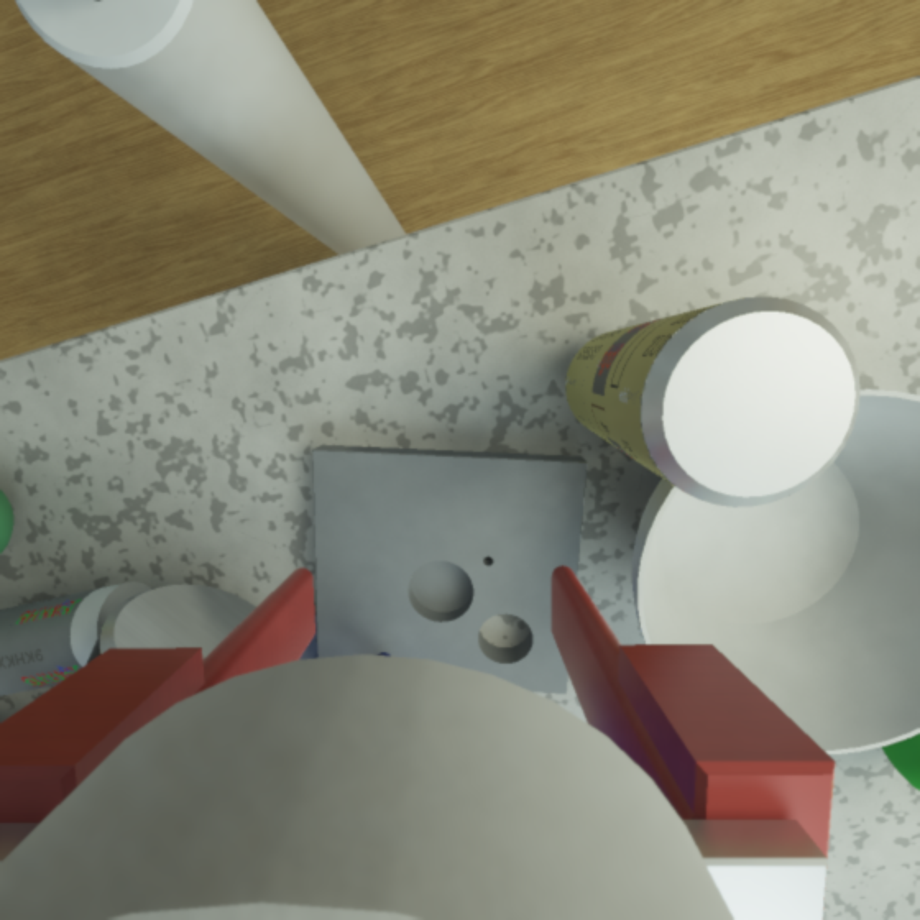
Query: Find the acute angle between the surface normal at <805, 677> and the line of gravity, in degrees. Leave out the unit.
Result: 64
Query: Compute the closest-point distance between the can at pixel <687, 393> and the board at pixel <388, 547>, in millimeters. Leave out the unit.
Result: 14
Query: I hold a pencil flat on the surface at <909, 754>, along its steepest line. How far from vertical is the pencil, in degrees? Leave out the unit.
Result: 14
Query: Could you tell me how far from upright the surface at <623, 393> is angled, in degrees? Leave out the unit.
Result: 0
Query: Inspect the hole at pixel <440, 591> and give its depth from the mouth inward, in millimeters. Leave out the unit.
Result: 11
